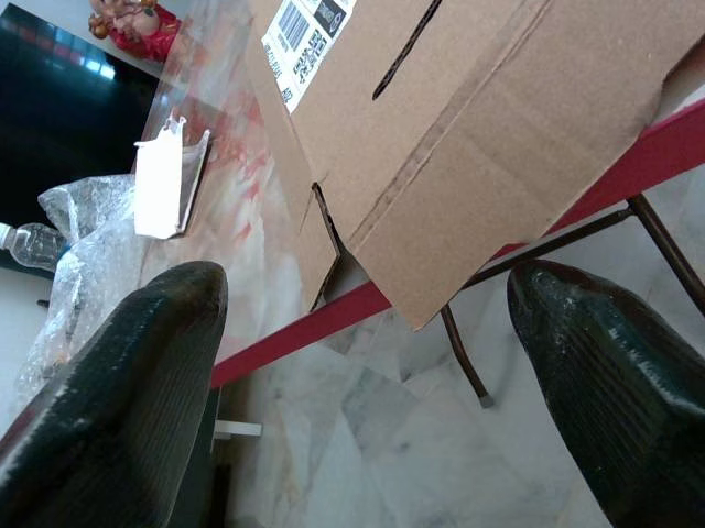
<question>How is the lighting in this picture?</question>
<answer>Fairly soft and even indoor light</answer>
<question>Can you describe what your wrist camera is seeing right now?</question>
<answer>The view is tilted, with my two dark gripper fingers reaching in from the lower left and lower right. Between and above them is a brown box with a printed label, resting on a table with a red edge. Clear bubble wrap, a plastic bottle, a dark screen and a red figurine are off to the left, and a pale tiled floor shows below.</answer>
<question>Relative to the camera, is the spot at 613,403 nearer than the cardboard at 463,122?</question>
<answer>Yep</answer>
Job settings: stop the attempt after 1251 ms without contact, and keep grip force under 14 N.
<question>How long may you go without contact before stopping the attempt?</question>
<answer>1251 ms</answer>
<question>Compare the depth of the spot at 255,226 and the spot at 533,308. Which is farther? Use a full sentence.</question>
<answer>From the camera's viewpoint, the farther of the spot at 255,226 and the spot at 533,308 is the spot at 255,226.</answer>
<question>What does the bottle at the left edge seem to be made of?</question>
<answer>It seems to be made of clear plastic.</answer>
